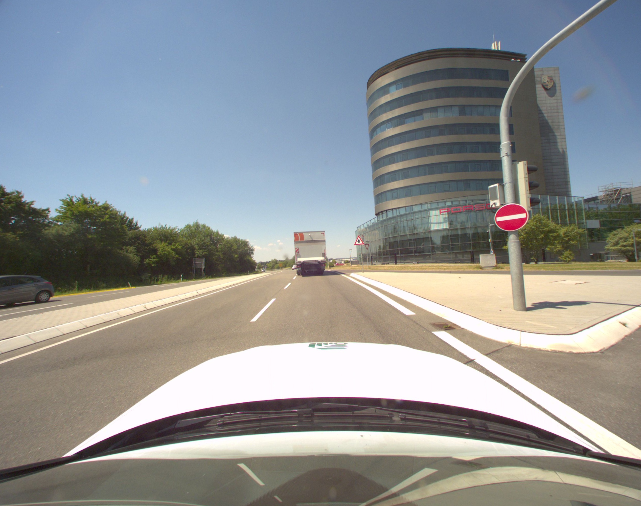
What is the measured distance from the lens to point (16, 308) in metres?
11.0

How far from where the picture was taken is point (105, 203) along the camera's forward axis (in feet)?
94.8

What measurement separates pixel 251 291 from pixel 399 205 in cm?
4053

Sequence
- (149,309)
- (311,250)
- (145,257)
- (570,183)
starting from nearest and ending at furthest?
(149,309)
(311,250)
(145,257)
(570,183)

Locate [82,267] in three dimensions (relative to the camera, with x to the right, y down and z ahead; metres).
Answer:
(-29.45, 1.98, 29.19)

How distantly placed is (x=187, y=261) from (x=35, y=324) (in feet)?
145

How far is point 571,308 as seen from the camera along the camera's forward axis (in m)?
5.43

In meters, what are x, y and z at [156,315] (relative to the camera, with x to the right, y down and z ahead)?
(-4.88, 1.84, 6.95)

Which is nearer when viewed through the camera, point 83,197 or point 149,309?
point 149,309

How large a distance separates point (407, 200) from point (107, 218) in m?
45.1

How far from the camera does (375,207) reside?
51.6 metres

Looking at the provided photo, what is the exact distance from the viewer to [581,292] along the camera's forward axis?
740cm

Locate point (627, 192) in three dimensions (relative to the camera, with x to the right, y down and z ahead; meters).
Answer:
(62.08, -11.98, 49.20)

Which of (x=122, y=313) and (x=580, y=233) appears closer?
(x=122, y=313)

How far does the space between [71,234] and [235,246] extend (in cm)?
3941

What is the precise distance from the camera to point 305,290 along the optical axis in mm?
10954

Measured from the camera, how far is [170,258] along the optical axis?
127 feet

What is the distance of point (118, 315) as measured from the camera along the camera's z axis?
22.0 feet

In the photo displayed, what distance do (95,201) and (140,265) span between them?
34.2 feet

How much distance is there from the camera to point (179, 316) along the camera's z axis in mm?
6649

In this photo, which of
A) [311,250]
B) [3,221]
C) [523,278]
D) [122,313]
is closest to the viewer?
[122,313]

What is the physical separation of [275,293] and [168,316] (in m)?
4.39

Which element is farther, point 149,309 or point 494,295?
point 149,309
